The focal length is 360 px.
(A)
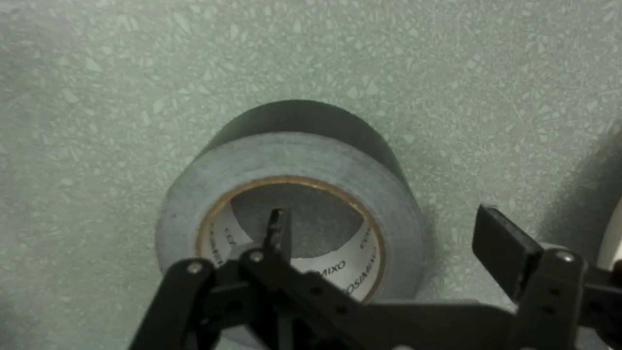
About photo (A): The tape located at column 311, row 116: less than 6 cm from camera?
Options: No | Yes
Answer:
No
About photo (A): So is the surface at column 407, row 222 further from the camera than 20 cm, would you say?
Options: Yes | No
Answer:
No
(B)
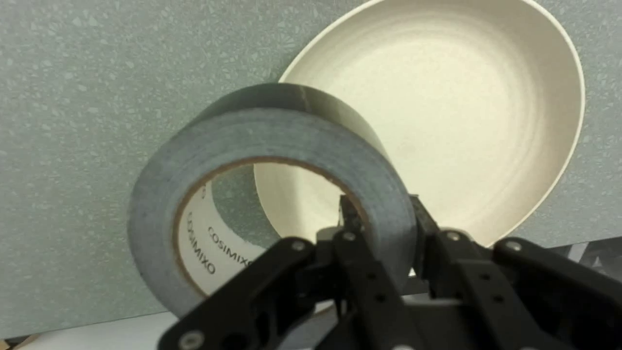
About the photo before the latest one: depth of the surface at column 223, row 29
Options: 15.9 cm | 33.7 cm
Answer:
15.9 cm
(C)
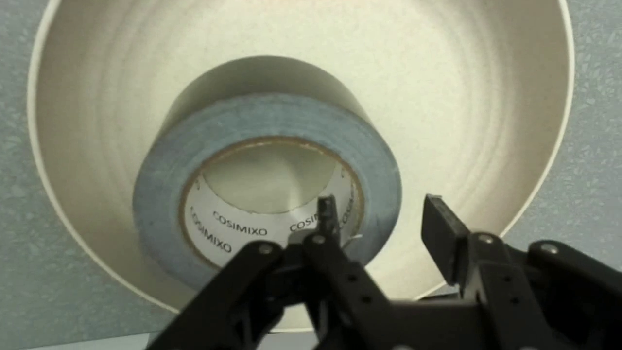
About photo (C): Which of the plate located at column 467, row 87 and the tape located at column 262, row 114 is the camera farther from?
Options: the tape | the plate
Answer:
the plate
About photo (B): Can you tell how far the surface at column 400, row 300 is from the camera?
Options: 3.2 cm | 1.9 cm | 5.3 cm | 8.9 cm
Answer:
8.9 cm
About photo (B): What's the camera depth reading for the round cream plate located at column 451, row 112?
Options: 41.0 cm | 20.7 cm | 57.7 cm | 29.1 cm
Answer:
29.1 cm
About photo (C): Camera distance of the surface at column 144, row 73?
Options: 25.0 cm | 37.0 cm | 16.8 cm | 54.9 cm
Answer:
16.8 cm
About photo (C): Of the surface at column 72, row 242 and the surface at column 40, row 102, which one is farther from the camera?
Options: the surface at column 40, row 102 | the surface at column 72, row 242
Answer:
the surface at column 72, row 242
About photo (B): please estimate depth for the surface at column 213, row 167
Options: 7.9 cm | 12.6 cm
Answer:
12.6 cm
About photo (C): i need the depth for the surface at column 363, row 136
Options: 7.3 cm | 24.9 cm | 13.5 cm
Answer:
13.5 cm
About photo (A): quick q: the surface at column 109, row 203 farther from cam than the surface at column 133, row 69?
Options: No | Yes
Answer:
Yes
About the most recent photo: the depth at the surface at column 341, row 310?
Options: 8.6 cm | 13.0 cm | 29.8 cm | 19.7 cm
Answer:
8.6 cm
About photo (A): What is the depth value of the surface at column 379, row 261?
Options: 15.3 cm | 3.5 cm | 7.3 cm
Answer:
15.3 cm
